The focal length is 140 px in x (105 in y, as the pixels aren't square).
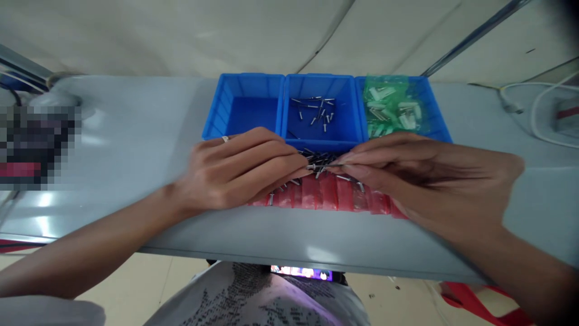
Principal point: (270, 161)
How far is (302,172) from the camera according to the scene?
0.366 ft

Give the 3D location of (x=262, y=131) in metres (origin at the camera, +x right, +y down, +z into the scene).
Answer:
(-0.006, -0.031, 0.110)

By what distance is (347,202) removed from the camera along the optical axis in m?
0.177

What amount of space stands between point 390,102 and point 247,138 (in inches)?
8.33

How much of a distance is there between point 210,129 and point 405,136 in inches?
7.76

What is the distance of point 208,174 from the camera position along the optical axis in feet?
0.306

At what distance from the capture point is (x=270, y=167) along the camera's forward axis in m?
0.099

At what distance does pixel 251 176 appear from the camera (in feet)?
0.312

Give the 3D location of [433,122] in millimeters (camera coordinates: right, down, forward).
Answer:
(204, -65, 180)

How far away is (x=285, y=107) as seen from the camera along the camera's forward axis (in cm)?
18.9

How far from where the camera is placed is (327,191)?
18.3cm

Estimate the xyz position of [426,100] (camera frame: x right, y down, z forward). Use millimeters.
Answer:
(209, -108, 191)

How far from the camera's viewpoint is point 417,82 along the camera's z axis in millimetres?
205

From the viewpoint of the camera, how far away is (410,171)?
0.129 metres
